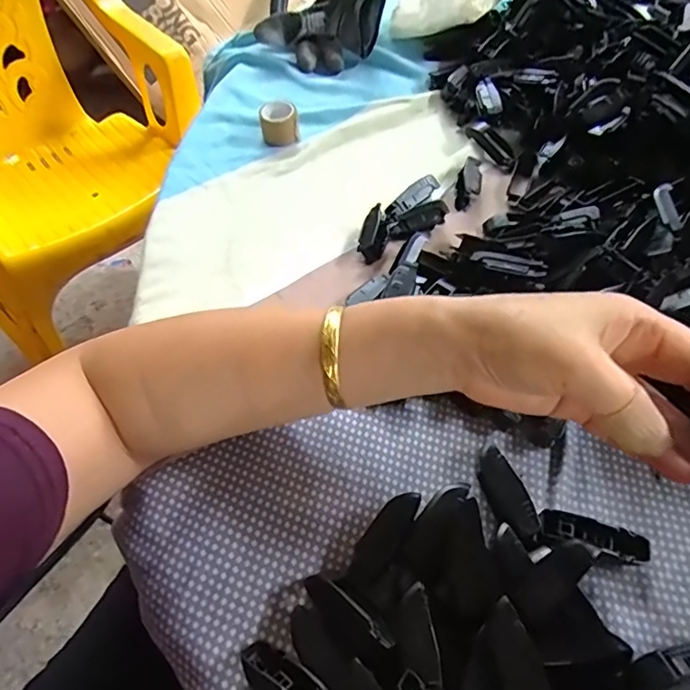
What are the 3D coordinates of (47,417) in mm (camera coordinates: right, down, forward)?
(-153, 37, 274)

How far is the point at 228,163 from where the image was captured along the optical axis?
0.48m

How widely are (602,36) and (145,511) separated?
57.9 cm

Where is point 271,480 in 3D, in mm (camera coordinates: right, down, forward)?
(-44, 80, 314)

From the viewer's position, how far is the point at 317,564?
28.9 centimetres

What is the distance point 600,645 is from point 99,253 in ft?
3.40

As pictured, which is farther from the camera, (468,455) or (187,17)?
(187,17)

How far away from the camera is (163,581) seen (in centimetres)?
28.8

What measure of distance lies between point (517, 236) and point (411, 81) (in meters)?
0.25

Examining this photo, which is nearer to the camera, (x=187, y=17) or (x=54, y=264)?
(x=54, y=264)

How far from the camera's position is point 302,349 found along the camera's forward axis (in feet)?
0.87

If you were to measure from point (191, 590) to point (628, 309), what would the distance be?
25.7cm

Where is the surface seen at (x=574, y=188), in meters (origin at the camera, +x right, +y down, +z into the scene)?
(0.184, -0.126, 0.427)

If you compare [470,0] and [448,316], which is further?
[470,0]

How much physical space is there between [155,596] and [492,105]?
1.517 feet

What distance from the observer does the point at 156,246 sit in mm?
423

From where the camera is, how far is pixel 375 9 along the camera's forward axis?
52.5 cm

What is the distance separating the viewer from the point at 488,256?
351mm

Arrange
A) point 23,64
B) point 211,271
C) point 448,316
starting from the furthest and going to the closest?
point 23,64 > point 211,271 > point 448,316

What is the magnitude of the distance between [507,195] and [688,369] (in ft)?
0.84

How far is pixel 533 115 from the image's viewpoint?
1.558 feet

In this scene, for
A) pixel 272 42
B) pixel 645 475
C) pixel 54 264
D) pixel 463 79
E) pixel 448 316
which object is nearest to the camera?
pixel 448 316

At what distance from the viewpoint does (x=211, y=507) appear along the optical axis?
30.5cm
